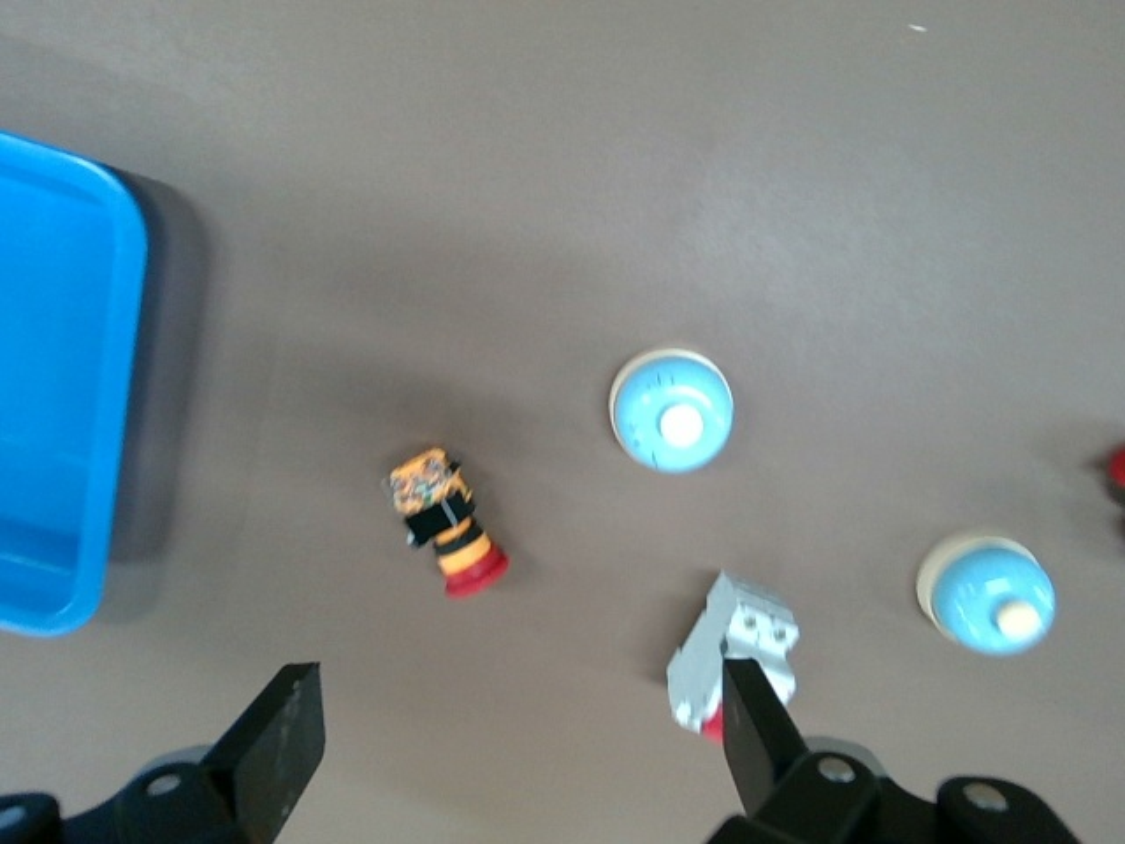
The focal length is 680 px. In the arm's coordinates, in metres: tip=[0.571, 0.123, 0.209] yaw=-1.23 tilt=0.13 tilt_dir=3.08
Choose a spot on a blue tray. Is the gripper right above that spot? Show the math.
Blue tray: pixel (72, 224)
Spot straight below the gripper: (562, 440)
Error right in the image ≈ -0.250 m
Error up in the image ≈ 0.118 m
Image right, in the arm's axes = (cos(yaw), sin(yaw)) = (cos(-1.23), sin(-1.23)) = (0.334, -0.942)
Image up, in the arm's axes = (-sin(yaw), cos(yaw)) = (0.942, 0.334)
Move = error right * image right + error up * image up = -0.250 * (0.334, -0.942) + 0.118 * (0.942, 0.334) = (0.028, 0.275) m
Goal = tip + move = (0.571, 0.123) + (0.028, 0.275) = (0.599, 0.398) m
Length of the move = sqrt(0.028^2 + 0.275^2) = 0.276 m
Lined up (within 0.02 m)? 0.276 >= 0.02, so no
